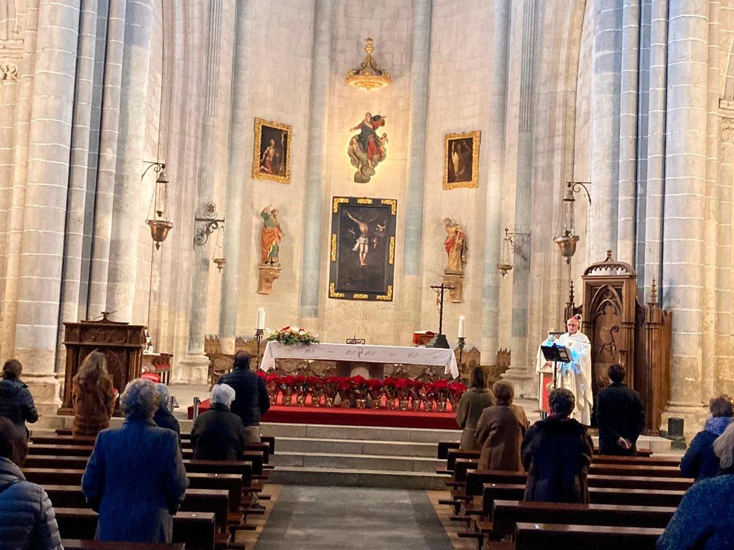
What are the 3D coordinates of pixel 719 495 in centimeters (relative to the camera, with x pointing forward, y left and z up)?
(309, -115, -72)

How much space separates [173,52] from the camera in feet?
69.0

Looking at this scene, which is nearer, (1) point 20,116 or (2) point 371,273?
(1) point 20,116

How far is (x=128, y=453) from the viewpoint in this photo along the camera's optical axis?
4750mm

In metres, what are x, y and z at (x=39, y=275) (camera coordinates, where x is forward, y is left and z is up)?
(13.09, 4.52, -0.01)

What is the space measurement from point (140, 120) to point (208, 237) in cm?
722

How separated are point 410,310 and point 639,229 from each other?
11.0 meters

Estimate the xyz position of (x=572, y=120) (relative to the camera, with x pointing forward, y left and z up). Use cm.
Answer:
(2070, -448, 338)

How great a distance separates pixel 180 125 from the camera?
21219 millimetres

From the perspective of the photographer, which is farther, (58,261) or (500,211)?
(500,211)

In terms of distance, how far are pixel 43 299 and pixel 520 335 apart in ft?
36.8

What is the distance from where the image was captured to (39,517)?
3.16m

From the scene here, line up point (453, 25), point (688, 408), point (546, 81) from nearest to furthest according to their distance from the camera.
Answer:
point (688, 408), point (546, 81), point (453, 25)

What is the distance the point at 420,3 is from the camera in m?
25.2

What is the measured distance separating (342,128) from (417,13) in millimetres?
3623

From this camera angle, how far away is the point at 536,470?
20.3 feet

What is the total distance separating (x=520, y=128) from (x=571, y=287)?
7.45 m

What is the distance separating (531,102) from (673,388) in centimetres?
999

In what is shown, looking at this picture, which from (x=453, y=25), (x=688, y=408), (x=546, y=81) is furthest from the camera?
(x=453, y=25)

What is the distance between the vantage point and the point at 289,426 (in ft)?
40.2

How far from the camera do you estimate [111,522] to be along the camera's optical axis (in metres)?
4.74

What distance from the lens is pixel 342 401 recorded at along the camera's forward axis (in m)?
13.7

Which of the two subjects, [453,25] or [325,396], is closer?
[325,396]
